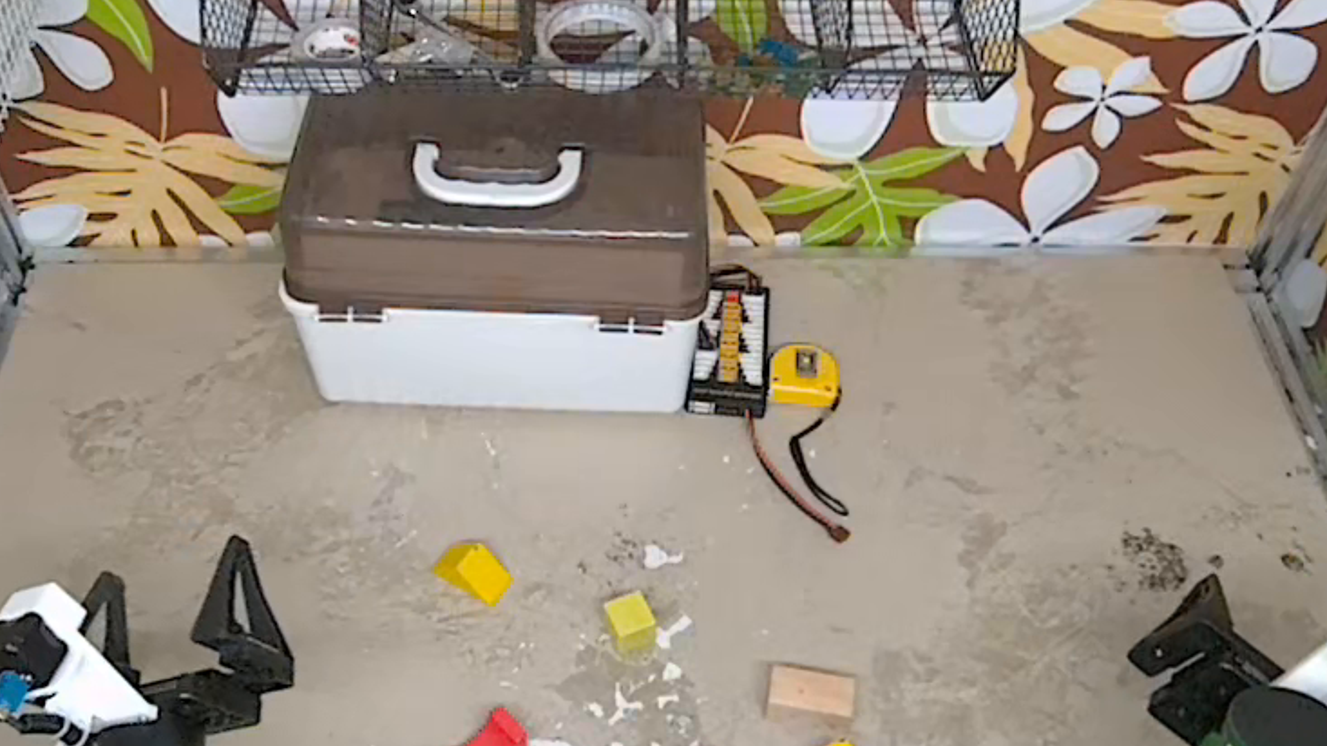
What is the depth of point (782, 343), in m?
1.145
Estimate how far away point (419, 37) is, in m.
0.978
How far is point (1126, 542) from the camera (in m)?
1.039
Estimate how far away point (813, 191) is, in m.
1.217
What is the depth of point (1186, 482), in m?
1.087
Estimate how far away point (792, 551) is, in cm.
103.1
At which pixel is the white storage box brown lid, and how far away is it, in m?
(449, 243), 0.955 m
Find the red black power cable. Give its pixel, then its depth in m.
(824, 500), 1.056 m
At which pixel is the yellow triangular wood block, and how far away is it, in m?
(469, 564), 1.004 m
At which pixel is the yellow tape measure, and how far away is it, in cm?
(810, 377), 111.0 cm
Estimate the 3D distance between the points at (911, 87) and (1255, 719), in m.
0.622
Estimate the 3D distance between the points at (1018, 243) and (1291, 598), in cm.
41.3
